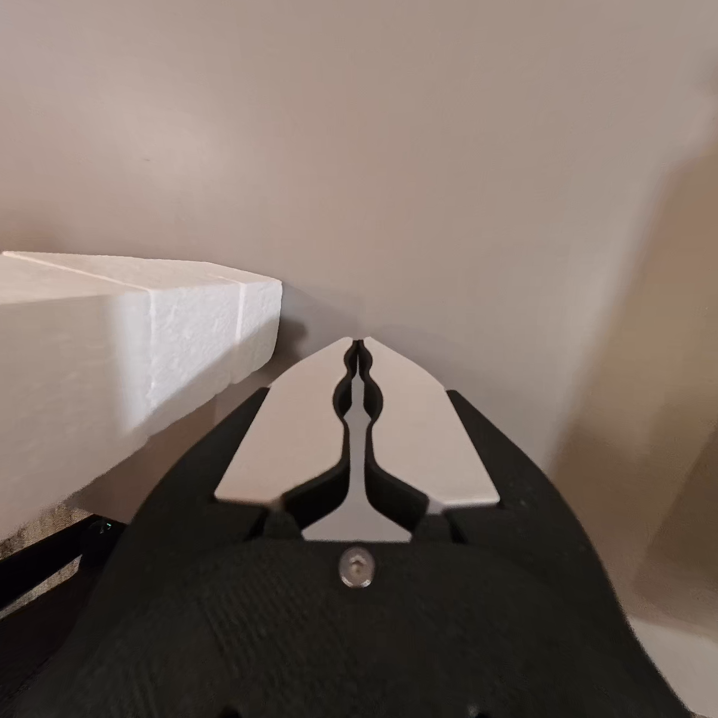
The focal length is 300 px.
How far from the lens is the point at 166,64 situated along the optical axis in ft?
0.514

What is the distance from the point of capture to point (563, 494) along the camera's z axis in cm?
18.4

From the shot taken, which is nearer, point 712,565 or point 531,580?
point 531,580

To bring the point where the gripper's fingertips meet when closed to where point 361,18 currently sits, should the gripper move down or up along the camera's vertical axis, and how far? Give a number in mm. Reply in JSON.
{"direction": "up", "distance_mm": 150}

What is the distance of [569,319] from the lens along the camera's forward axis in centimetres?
15.9

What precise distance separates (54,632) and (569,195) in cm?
46.3

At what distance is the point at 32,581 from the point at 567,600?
52.1 centimetres

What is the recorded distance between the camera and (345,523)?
0.216 m

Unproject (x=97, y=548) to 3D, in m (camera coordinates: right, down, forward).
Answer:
(-0.296, 0.215, 0.341)

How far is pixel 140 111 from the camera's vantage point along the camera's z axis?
0.164 metres

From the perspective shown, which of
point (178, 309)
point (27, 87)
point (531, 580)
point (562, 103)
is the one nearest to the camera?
point (531, 580)

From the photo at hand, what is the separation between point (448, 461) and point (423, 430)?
0.011 meters

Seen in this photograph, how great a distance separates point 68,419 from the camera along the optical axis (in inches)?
2.65

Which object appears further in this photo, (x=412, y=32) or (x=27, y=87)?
(x=27, y=87)

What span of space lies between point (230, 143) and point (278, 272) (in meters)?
0.070

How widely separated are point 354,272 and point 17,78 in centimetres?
21.9

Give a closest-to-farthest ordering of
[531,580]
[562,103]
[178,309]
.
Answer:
[531,580], [178,309], [562,103]

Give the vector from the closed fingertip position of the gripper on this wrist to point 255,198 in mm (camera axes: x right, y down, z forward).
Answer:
(-57, -82, 22)

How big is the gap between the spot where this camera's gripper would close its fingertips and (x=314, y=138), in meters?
0.109

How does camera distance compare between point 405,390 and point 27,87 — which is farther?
point 27,87

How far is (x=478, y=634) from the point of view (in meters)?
0.043

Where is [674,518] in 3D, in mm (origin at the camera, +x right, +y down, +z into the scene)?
(185, 94, 177)

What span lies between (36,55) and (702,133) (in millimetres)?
335

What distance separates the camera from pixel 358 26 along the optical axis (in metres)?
0.140

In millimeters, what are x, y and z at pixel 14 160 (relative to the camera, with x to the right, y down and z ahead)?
(-209, -121, 183)

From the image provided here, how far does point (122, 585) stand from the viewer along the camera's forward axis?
51 mm

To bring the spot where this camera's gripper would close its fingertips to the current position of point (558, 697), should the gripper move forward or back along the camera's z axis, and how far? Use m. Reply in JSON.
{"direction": "back", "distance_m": 0.107}
